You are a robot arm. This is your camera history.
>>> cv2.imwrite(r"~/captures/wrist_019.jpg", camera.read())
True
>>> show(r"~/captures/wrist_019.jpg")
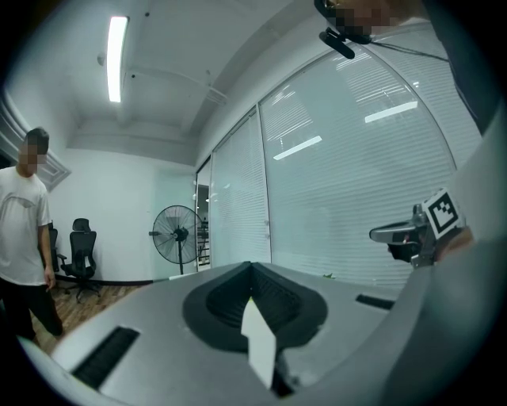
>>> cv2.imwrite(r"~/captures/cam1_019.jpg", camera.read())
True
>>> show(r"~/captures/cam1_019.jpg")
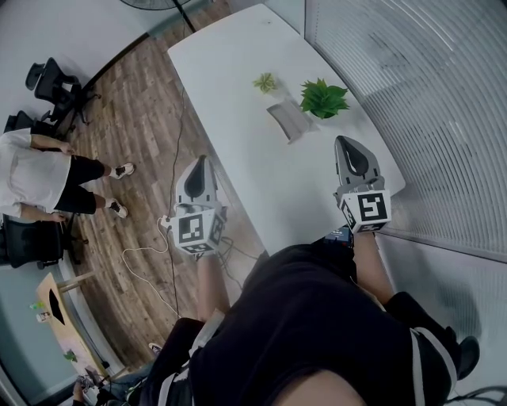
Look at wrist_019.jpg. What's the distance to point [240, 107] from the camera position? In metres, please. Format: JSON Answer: {"answer_m": 1.29}
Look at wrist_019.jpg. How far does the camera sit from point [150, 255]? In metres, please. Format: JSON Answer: {"answer_m": 1.72}
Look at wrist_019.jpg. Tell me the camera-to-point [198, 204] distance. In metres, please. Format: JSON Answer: {"answer_m": 2.51}
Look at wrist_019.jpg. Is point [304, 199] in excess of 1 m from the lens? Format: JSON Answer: {"answer": false}
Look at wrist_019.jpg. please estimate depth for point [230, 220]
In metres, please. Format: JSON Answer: {"answer_m": 1.25}
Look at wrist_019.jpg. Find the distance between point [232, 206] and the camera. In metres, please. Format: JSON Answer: {"answer_m": 1.24}
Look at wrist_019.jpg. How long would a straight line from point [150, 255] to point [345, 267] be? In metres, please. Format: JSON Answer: {"answer_m": 2.75}
